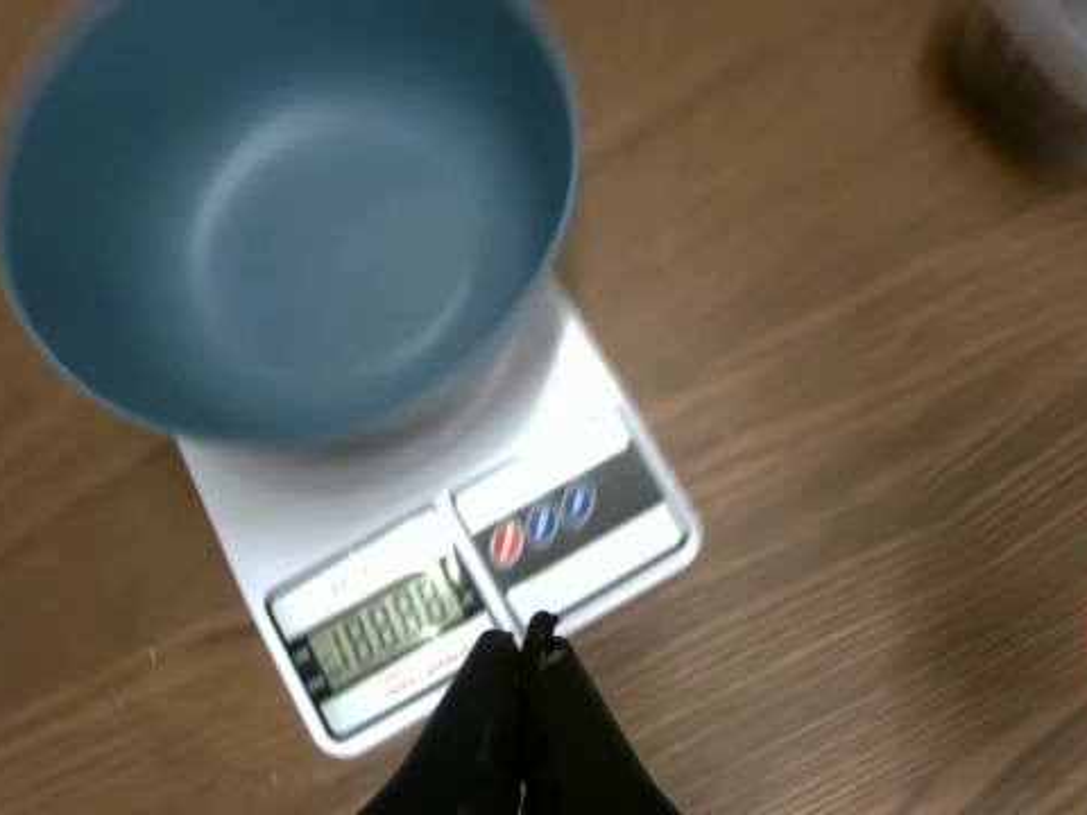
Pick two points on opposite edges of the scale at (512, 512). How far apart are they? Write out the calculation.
True size: about 15.1 cm
Edges: (251, 606), (635, 413)
Size in the image = sqrt((635 - 251)^2 + (606 - 413)^2) = 430 px
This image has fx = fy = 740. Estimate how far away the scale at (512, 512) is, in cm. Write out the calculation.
Distance = focal length * true size / size in the image = 740 * 15.1 / 430 = 26.0 cm
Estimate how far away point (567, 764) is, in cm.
6.1
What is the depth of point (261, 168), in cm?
27.4
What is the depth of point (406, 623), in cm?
25.5
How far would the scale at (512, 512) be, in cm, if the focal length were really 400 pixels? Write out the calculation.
Distance = focal length * true size / size in the image = 400 * 15.1 / 430 = 14.0 cm
